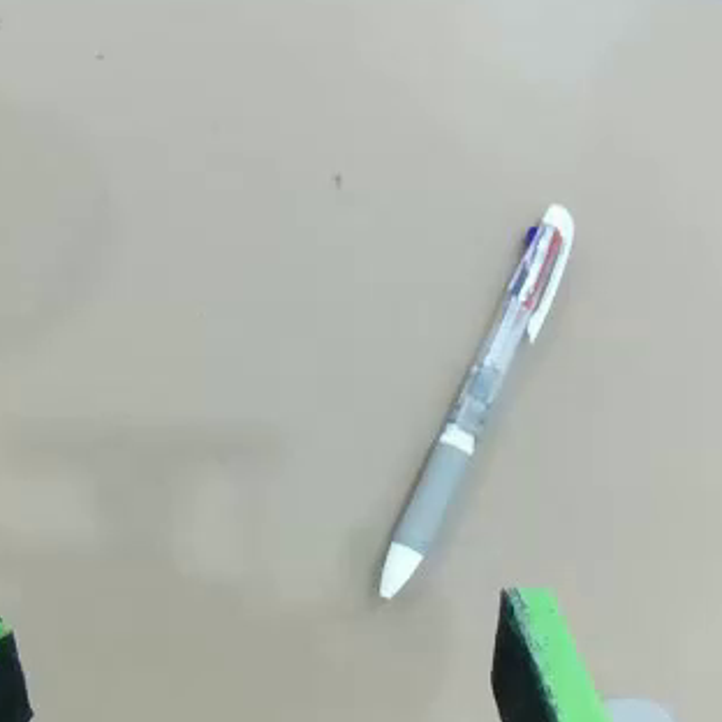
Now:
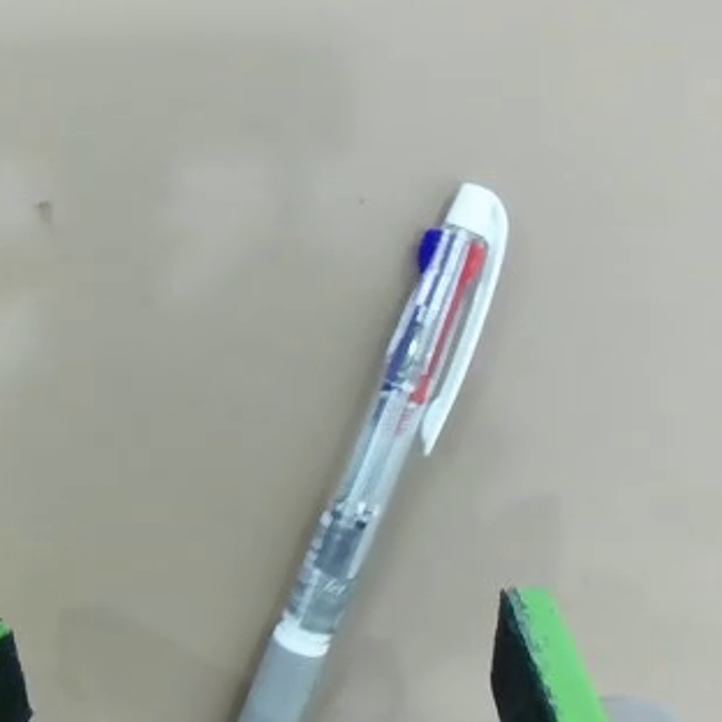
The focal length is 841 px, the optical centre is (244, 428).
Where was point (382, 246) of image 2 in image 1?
[508, 234]
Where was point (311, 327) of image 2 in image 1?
[470, 267]
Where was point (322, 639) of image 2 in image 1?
[470, 444]
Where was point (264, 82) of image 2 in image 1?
[453, 143]
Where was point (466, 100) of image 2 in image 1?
[551, 170]
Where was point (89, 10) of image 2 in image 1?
[370, 92]
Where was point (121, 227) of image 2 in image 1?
[378, 196]
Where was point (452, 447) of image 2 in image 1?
[544, 352]
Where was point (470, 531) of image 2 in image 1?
[555, 408]
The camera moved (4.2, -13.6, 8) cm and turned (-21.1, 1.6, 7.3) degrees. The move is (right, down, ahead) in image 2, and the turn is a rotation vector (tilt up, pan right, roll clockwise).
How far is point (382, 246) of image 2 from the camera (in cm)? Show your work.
In image 1: (508, 234)
Lens distortion: too large to triangulate
Depth ≈ 14.9 cm
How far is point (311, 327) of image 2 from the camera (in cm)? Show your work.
In image 1: (470, 267)
Lens distortion: too large to triangulate
Depth ≈ 15.1 cm
